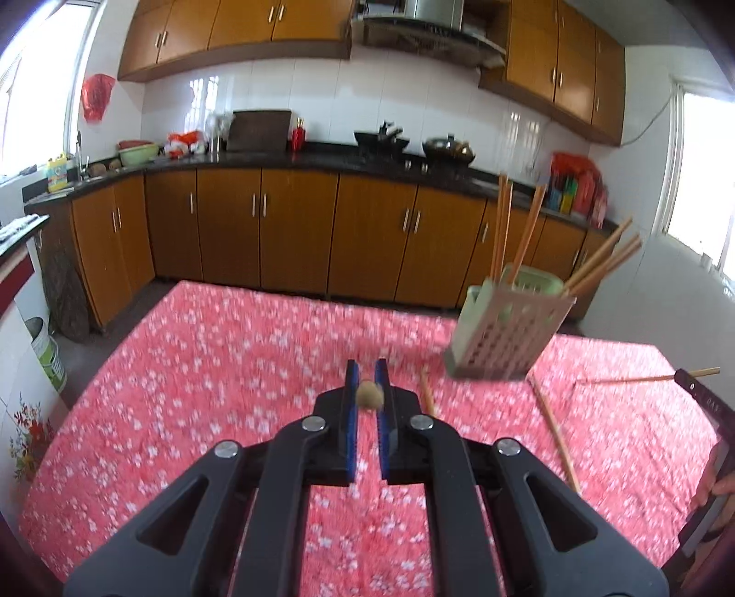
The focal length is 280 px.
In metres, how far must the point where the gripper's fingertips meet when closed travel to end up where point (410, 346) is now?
0.262

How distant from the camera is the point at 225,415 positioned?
0.791 ft

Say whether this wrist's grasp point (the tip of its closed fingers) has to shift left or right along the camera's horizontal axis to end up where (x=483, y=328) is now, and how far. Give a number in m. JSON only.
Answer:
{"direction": "right", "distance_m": 0.132}

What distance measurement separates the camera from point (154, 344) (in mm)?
291

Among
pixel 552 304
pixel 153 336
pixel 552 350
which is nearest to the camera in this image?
pixel 552 304

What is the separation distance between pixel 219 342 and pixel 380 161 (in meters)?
1.352

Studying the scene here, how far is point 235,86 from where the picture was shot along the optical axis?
1.343m

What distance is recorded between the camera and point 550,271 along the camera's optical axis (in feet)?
4.897

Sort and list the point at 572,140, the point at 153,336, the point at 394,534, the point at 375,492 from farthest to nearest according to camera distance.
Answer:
1. the point at 572,140
2. the point at 153,336
3. the point at 375,492
4. the point at 394,534

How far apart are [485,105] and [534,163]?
57.7 cm

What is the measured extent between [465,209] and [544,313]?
1.166m

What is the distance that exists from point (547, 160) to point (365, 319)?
7.025 ft

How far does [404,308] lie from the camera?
5.328ft

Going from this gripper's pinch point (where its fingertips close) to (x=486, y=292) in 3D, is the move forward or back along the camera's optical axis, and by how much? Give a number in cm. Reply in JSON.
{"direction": "forward", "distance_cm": 14.6}

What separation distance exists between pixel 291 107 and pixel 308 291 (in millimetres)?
1209

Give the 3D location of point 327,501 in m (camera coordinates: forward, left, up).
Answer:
(0.189, 0.032, -0.167)

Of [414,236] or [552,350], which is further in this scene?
[414,236]

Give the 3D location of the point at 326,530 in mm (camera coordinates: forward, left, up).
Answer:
(166, 31, -182)

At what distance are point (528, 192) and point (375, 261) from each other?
1.349 metres

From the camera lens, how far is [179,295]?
391 mm

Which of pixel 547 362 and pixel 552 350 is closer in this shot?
pixel 547 362

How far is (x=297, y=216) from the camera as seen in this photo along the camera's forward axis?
1.310 m

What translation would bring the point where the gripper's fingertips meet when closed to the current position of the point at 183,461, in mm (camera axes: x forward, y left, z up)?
(54, 165, -111)

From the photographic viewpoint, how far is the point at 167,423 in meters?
0.210

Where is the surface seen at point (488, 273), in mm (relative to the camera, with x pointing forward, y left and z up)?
(1504, -695, 154)

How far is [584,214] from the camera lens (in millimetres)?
1469

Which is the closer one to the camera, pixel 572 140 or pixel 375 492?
pixel 375 492
